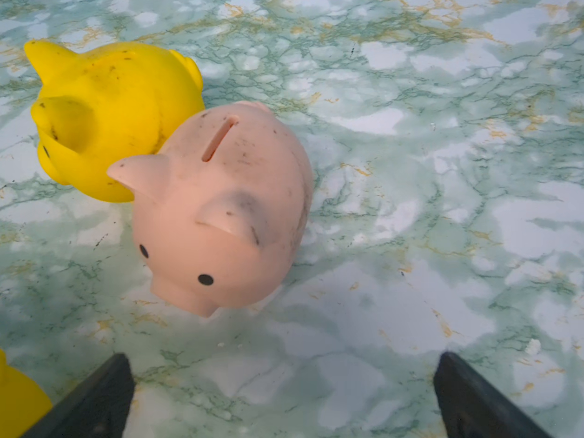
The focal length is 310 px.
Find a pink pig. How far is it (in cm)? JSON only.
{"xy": [222, 190], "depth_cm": 14.6}
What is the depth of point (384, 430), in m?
0.178
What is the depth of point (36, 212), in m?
0.265
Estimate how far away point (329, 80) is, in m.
0.317
